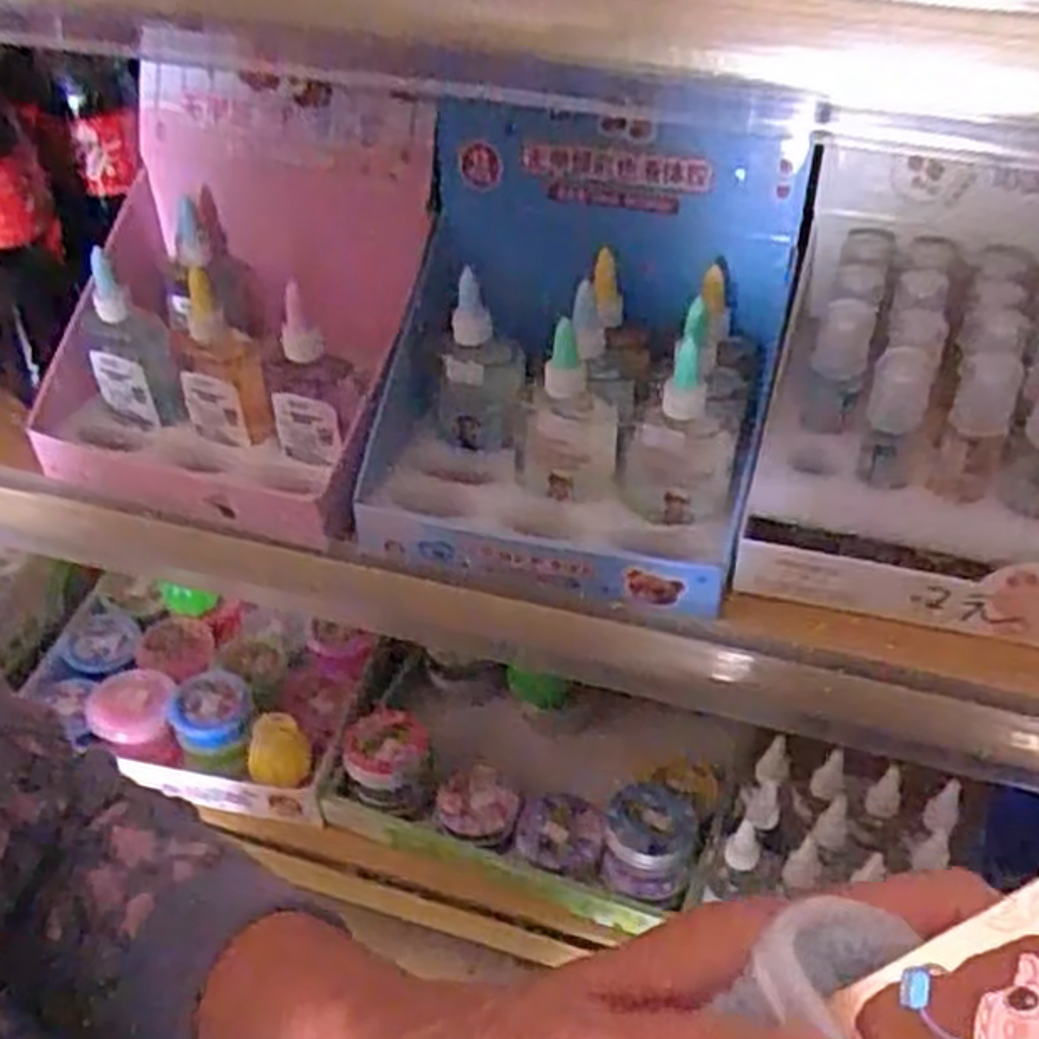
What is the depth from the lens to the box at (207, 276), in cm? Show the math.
Edges: (301, 77), (171, 517)
True span across the line of sight ≈ 25.5 cm
Span in pixels = √((301 - 171)² + (517 - 77)²) = 459 px
Focal length ≈ 1120 px
Depth = focal length · true span / span in pixels = 1120 · 25.5 / 459 = 62.2 cm
